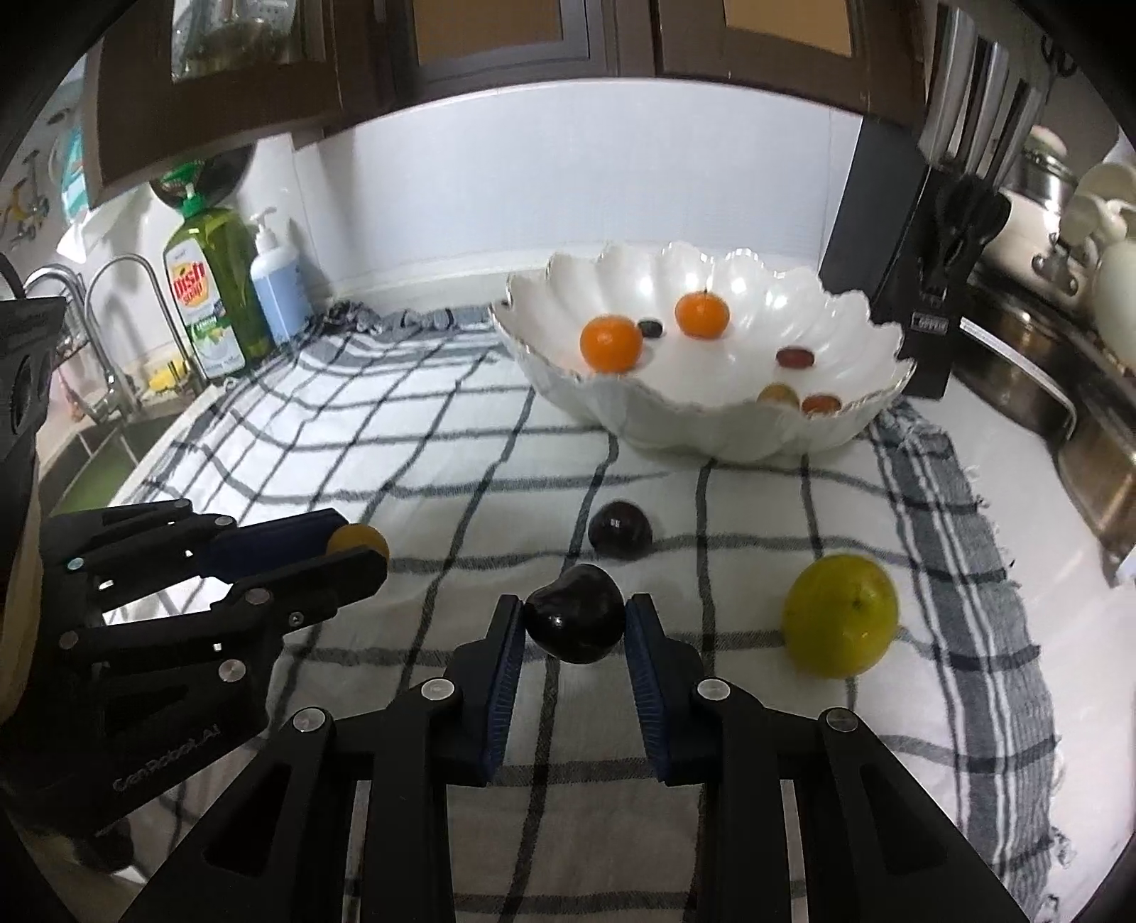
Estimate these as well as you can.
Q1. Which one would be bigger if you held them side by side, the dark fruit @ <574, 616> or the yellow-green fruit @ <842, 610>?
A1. The yellow-green fruit

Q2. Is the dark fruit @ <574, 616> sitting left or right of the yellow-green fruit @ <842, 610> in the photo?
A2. Left

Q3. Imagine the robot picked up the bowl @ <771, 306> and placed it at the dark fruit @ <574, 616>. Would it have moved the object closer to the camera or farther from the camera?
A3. Closer

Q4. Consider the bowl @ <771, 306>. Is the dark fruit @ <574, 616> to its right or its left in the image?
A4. Left

